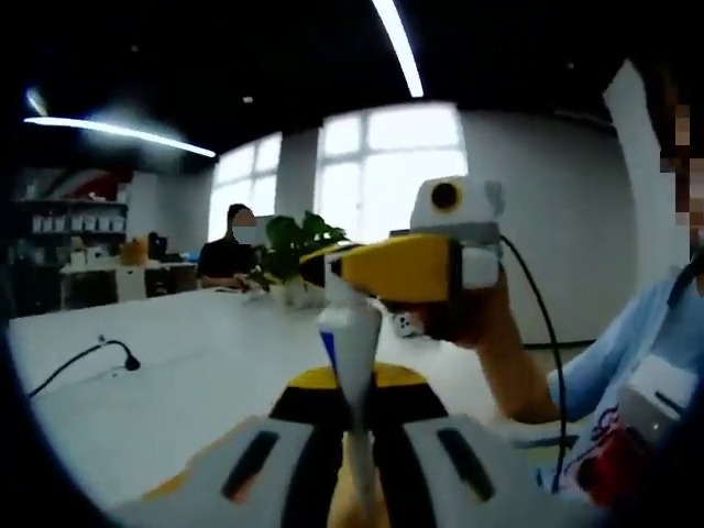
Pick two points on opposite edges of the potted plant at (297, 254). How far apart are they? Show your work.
Actual span ~ 34.5 cm
Opposite edges: (280, 299), (313, 213)
Apparent span = sqrt((313 - 280)**2 + (299 - 213)**2) = 92 px
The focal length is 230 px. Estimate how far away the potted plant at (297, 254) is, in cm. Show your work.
Distance = focal length * actual span / apparent span = 230 * 34.5 / 92 = 86.2 cm
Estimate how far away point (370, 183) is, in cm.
251.8
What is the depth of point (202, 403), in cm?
23.1
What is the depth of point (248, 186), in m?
3.153
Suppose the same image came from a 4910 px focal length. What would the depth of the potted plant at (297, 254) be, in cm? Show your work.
Distance = focal length * actual span / apparent span = 4910 * 34.5 / 92 = 1841.2 cm
